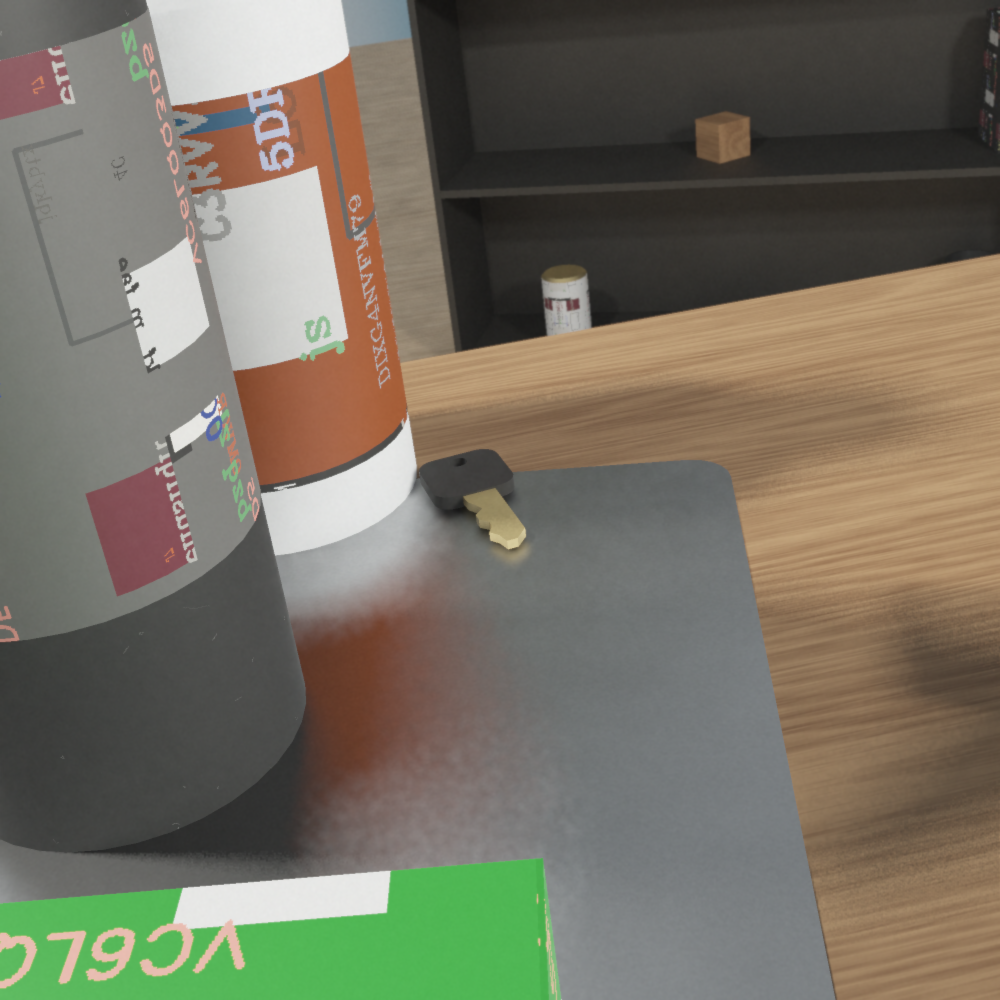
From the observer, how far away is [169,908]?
15.1 centimetres

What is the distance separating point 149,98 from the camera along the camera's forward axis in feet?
0.556

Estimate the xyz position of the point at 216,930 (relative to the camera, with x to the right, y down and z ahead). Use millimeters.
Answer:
(-32, 49, 148)

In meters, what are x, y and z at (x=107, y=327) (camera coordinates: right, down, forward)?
(-0.051, -0.022, 0.168)

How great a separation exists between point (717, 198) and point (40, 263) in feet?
6.109

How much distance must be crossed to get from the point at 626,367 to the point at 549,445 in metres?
0.045

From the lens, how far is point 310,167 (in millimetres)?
241

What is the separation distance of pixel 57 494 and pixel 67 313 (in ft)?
0.081

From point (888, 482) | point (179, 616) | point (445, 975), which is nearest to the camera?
point (445, 975)

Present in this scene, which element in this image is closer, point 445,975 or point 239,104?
point 445,975

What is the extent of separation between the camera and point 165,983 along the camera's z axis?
0.142 m

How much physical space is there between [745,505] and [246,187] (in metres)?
0.118

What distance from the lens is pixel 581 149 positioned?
192.8cm

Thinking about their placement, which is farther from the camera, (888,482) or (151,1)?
(888,482)

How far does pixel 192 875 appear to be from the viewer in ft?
0.635

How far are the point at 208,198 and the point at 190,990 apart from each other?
144mm

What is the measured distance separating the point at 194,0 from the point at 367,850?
143 mm

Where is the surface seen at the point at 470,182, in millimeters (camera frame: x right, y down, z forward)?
(-42, -450, 1841)

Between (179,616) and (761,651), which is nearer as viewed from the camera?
(179,616)

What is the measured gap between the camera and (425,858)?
0.627ft

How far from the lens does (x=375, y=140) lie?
325.7cm

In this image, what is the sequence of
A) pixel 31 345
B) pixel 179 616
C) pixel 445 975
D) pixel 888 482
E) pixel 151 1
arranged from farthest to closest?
pixel 888 482 → pixel 151 1 → pixel 179 616 → pixel 31 345 → pixel 445 975

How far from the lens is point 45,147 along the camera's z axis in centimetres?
15.5
